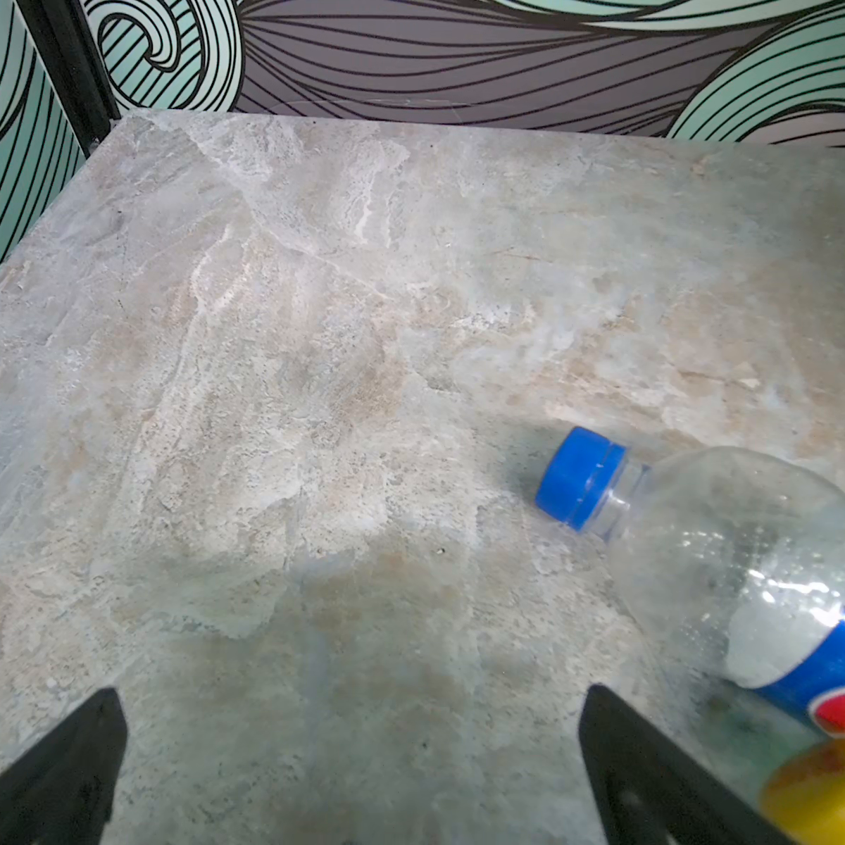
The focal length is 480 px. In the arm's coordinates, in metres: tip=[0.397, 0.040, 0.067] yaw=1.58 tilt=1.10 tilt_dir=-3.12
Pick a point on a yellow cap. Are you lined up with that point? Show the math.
Yellow cap: at (838, 796)
Where the gripper would land if lowered vertically: (356, 741)
Gap right in the picture ≈ 0.105 m
Gap up in the picture ≈ -0.015 m
Picture right, in the arm's axes = (cos(yaw), sin(yaw)) = (cos(1.58), sin(1.58)) = (-0.009, 1.000)
Picture up, in the arm's axes = (-sin(yaw), cos(yaw)) = (-1.000, -0.009)
Move = gap right * picture right + gap up * picture up = 0.105 * (-0.009, 1.000) + (-0.015) * (-1.000, -0.009) = (0.014, 0.105) m
Target = tip + move = (0.397, 0.040) + (0.014, 0.105) = (0.411, 0.145) m
Length of the move = sqrt(0.014^2 + 0.105^2) = 0.106 m
Lined up (within 0.02 m)? 0.106 >= 0.02, so no
